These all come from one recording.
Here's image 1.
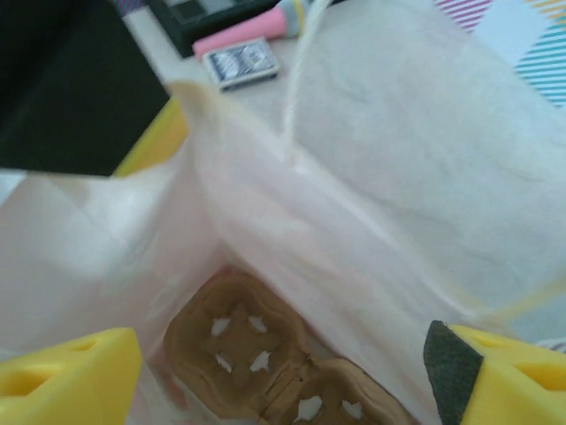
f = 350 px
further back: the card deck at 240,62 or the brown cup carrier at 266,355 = the card deck
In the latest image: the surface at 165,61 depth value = 49 centimeters
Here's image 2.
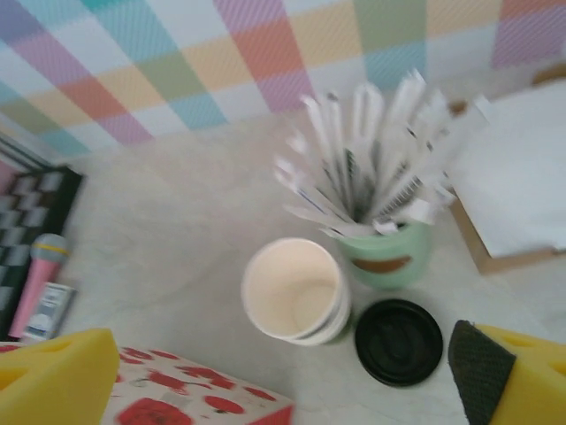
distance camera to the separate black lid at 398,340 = 37 centimeters
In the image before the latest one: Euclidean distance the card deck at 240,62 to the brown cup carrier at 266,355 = 37 centimeters
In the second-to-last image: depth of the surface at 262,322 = 35 centimeters
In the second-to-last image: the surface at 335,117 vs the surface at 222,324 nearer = the surface at 222,324
